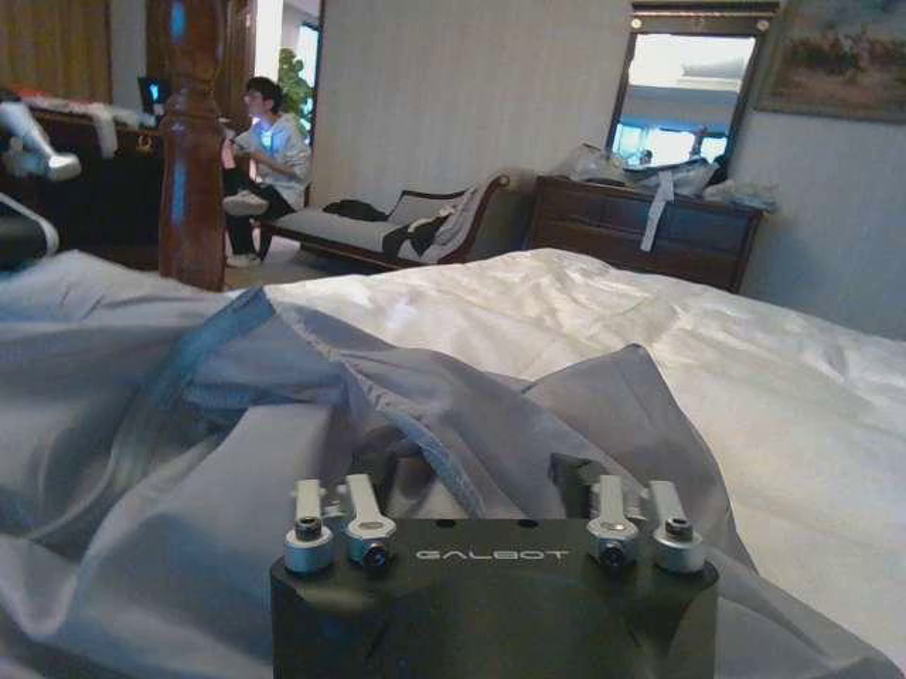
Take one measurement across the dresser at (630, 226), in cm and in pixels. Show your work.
True size ≈ 114.1 cm
Opposite edges: (535, 206), (750, 252)
Size in the image = √((750 - 535)² + (252 - 206)²) = 220 px
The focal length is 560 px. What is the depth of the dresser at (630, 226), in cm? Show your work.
Distance from the camera = focal length · true size / size in the image = 560 · 114.1 / 220 = 290.4 cm
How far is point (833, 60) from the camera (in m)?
2.785
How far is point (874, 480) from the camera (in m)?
0.477
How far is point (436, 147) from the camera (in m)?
3.965
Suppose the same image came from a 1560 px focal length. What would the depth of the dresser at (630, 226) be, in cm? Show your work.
Distance from the camera = focal length · true size / size in the image = 1560 · 114.1 / 220 = 809.1 cm
